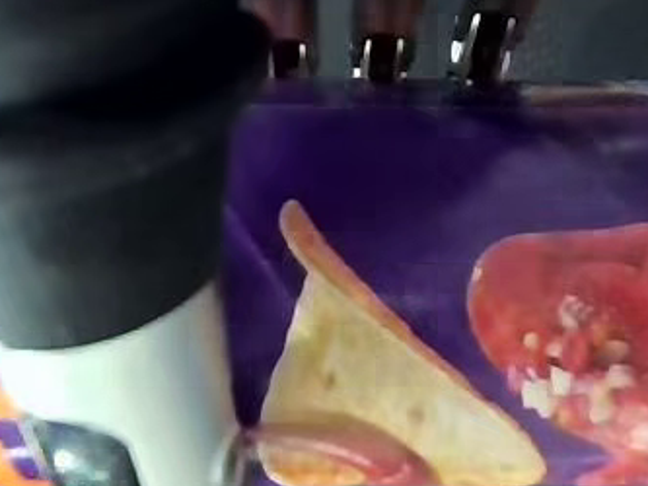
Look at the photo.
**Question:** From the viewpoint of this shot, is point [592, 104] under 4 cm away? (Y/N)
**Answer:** N

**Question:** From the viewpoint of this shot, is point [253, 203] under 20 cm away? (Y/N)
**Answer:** Y

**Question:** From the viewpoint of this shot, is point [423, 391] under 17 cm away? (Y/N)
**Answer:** Y

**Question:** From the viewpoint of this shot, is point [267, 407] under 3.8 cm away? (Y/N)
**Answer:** N

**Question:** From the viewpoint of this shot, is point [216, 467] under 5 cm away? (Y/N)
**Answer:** N

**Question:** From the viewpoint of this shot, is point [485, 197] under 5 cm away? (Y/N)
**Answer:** N

